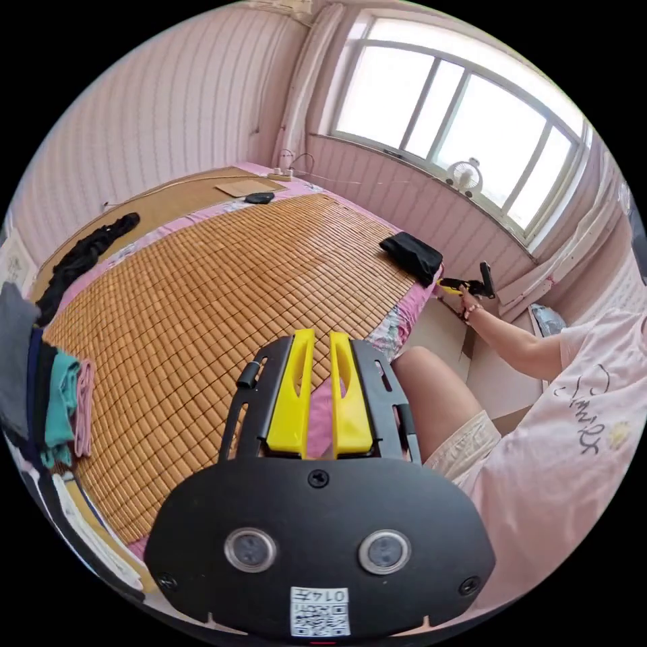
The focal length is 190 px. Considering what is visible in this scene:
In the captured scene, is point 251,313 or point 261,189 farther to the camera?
point 261,189

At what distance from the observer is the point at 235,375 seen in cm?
36.9

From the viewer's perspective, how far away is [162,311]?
39.9cm

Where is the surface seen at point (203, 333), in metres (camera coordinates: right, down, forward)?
(-0.295, 0.007, 0.402)

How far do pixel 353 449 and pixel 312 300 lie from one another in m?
0.489

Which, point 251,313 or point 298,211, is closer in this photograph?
point 251,313

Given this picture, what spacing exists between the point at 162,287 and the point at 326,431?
0.601 metres

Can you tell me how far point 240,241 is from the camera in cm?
61.1

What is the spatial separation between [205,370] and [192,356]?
4.8cm

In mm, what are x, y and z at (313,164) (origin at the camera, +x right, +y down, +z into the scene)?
(-117, -1580, 1402)

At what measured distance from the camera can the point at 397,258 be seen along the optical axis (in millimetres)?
745

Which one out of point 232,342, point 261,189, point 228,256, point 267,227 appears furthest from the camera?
point 261,189

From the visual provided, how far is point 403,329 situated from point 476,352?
1.318m

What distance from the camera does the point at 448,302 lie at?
1.601m

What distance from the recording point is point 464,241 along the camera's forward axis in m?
1.125

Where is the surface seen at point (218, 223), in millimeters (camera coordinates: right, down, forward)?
(-452, -453, 653)

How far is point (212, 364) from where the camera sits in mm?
368

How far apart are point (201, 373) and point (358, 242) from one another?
0.752 meters

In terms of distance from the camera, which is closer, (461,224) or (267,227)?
(267,227)

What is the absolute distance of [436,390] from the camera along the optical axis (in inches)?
14.87

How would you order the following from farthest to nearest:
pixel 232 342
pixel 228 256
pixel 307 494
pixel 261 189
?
pixel 261 189
pixel 228 256
pixel 232 342
pixel 307 494

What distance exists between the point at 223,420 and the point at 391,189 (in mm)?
1739

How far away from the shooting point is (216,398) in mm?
333
